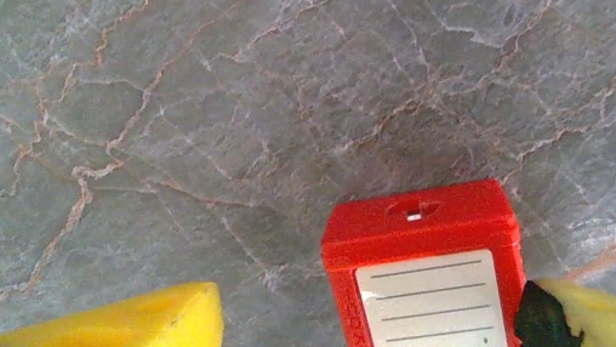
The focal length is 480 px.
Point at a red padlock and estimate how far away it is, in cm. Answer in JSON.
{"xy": [425, 269], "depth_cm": 9.3}
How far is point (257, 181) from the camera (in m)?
0.114
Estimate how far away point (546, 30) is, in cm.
9.8
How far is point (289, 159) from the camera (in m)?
0.112
